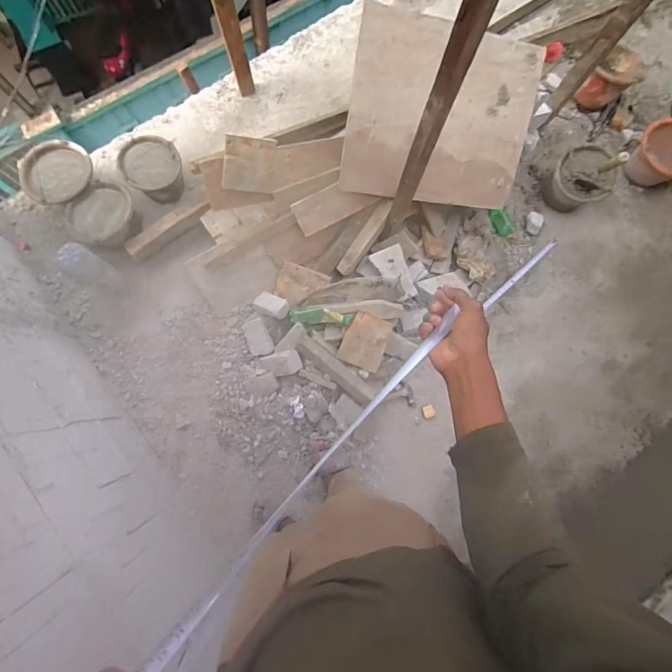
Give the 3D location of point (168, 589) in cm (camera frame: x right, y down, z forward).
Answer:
(-40.4, 60.5, 92.6)

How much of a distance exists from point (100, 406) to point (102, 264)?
57.0cm

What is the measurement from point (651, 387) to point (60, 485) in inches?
79.52

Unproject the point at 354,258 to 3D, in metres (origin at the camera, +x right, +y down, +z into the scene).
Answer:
(0.065, -0.299, 1.438)

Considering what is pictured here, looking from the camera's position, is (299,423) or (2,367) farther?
(299,423)

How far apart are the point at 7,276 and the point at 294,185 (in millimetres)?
1022

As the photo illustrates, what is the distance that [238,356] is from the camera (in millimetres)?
1417

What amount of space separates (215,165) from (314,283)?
52.3 cm

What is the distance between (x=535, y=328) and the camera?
5.164 ft

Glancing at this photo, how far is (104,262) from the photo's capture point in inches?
56.14

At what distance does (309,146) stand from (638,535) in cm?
178.3

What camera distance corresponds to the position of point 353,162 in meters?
1.221

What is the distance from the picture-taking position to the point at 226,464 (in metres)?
1.403

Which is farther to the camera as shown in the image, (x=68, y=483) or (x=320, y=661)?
(x=68, y=483)

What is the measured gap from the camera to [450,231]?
61.80 inches

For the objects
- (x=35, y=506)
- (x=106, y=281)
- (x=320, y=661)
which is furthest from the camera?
(x=106, y=281)

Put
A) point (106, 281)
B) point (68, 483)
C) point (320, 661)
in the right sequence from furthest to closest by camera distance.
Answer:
point (106, 281) > point (68, 483) > point (320, 661)

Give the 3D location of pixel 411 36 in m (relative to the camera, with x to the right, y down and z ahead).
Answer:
(0.224, -0.898, 1.110)

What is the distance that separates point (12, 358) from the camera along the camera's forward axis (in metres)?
0.977

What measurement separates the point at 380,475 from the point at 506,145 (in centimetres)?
126.4

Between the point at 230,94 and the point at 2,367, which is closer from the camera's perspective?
the point at 2,367

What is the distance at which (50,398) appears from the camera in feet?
3.235

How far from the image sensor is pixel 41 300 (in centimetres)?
131.9
